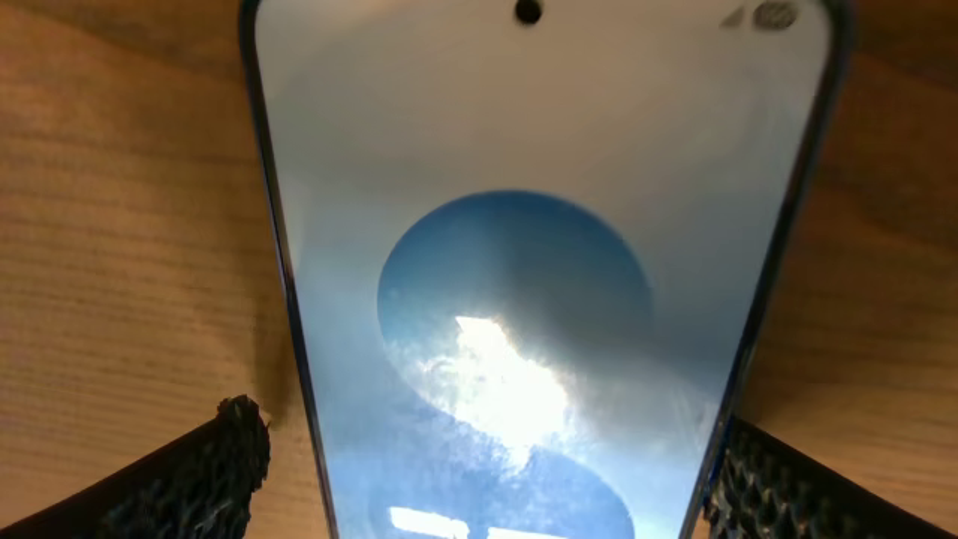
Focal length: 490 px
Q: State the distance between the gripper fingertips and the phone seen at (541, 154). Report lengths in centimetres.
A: Approx. 6 cm
